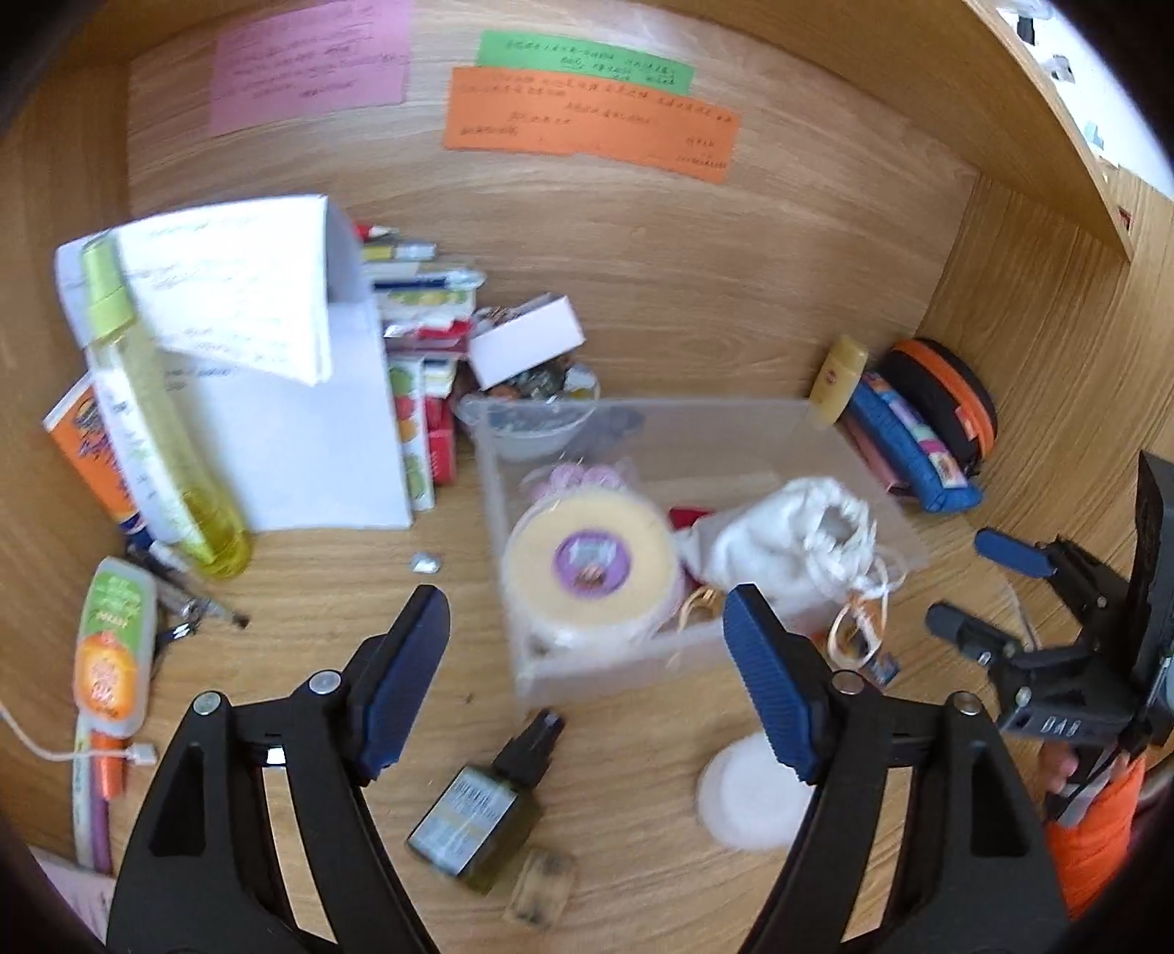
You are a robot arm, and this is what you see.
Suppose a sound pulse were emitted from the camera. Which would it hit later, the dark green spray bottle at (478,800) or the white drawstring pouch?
The white drawstring pouch.
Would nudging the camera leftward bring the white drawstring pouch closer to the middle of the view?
No.
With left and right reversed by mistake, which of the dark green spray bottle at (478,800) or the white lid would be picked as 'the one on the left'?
The white lid.
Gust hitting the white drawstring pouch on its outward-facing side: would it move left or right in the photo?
Left.
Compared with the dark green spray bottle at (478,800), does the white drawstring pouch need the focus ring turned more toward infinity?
Yes.
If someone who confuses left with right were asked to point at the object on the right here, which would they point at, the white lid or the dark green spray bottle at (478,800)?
The dark green spray bottle.
